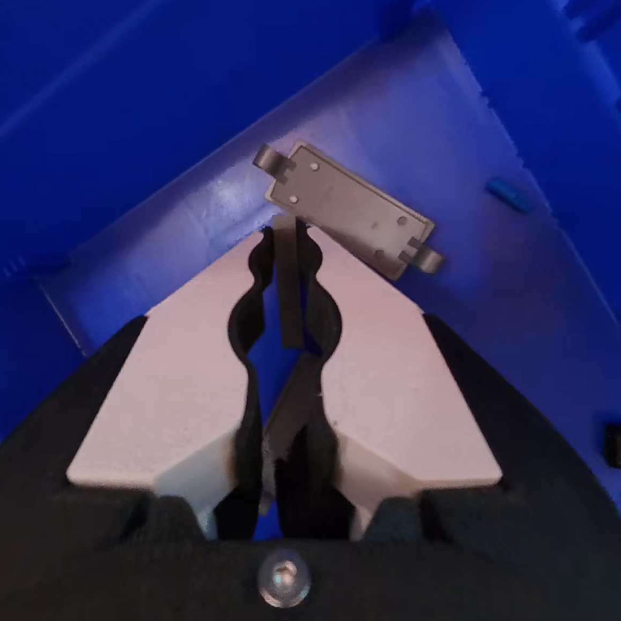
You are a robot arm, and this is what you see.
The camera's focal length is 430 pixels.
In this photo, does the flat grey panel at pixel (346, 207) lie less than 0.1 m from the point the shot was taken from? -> no
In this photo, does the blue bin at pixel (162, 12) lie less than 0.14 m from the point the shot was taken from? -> yes
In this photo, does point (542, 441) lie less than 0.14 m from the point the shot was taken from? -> yes
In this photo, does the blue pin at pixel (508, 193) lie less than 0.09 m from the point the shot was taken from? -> no
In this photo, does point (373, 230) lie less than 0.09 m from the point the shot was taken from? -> no
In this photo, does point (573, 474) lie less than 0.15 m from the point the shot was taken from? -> yes
